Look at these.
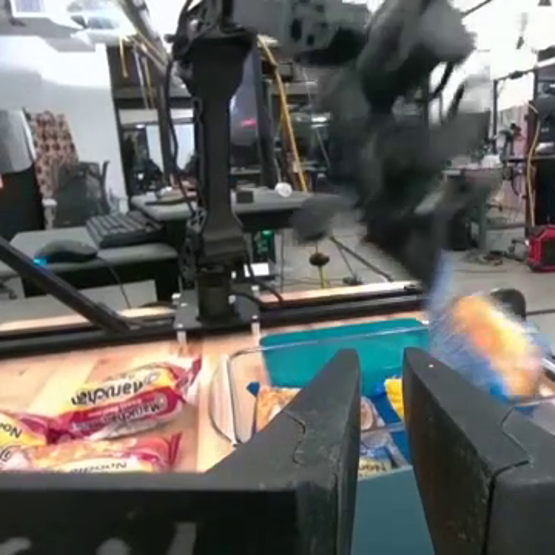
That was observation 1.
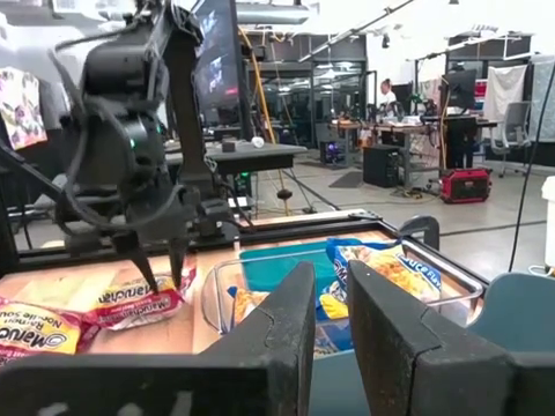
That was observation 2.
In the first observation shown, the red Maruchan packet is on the left.
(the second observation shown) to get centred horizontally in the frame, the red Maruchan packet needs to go right.
